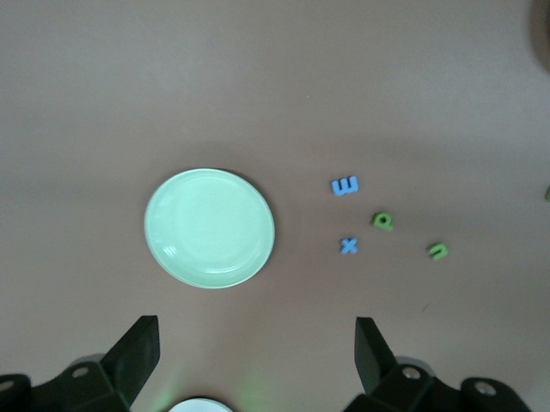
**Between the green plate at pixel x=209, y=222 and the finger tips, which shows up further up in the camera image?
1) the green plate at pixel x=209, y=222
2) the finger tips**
1

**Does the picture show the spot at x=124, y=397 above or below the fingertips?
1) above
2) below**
2

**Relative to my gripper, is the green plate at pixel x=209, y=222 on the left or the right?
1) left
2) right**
1

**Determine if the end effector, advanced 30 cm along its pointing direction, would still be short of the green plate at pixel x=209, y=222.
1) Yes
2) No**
1

